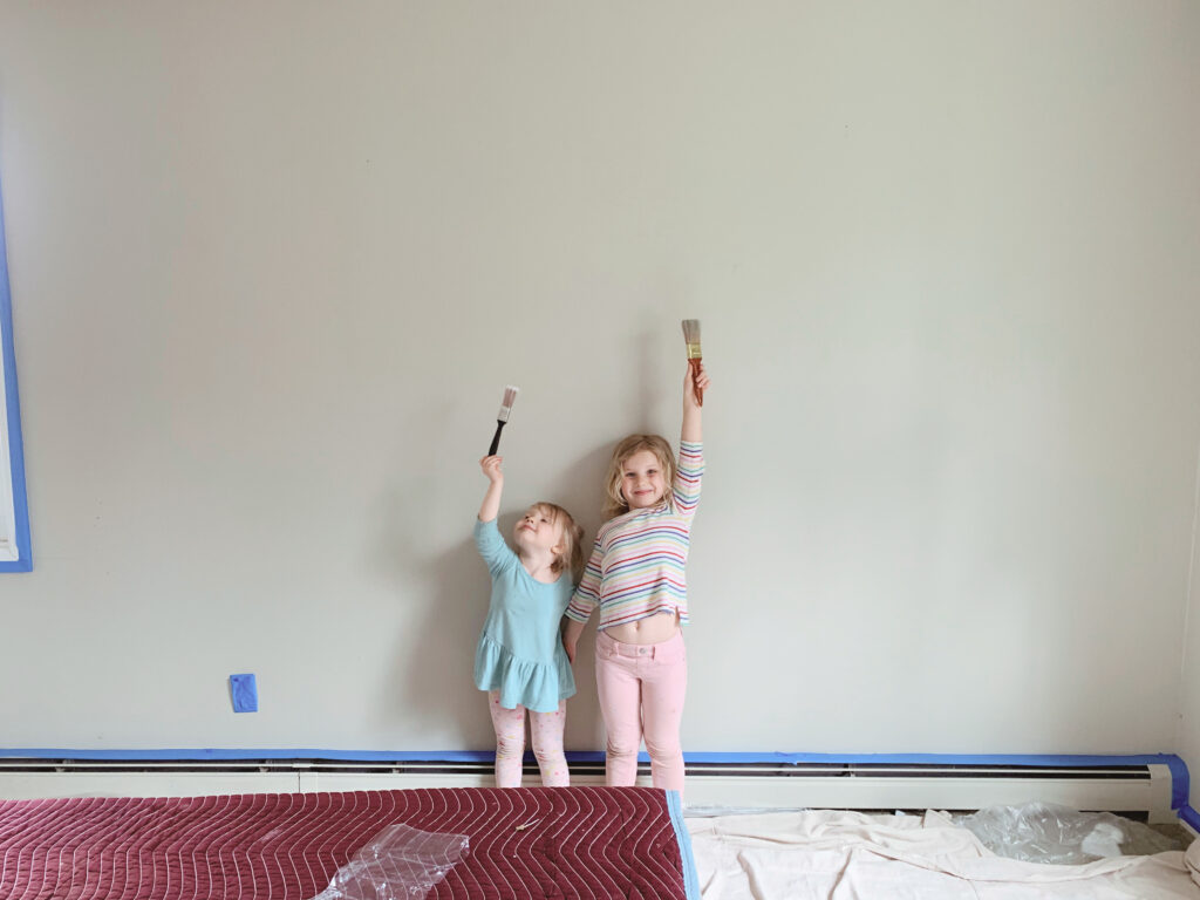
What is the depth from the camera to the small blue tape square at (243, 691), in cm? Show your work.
Edges: (243, 673), (243, 713)
Physical span parallel to the image plane ≈ 10.6 cm
Span in the image = 713 − 673 = 40 px
Focal length ≈ 780 px
Depth = focal length × physical span / span in the image = 780 × 10.6 / 40 = 206.7 cm
